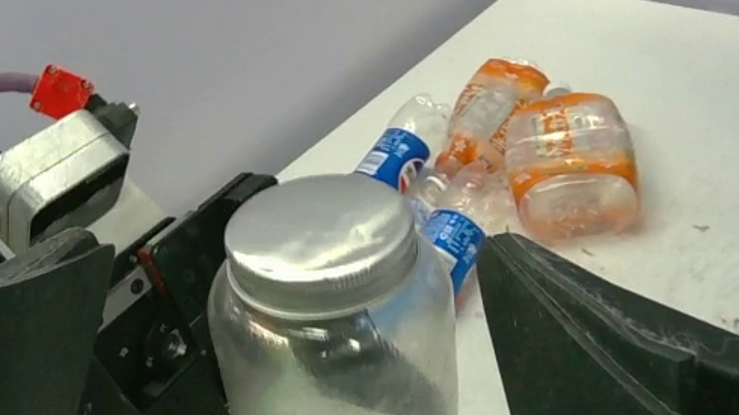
tool tip to the silver screw lid at [320, 234], distance please
[cm] Tell me briefly.
=> The distance from the fingertips to the silver screw lid at [320, 234] is 2.3 cm.
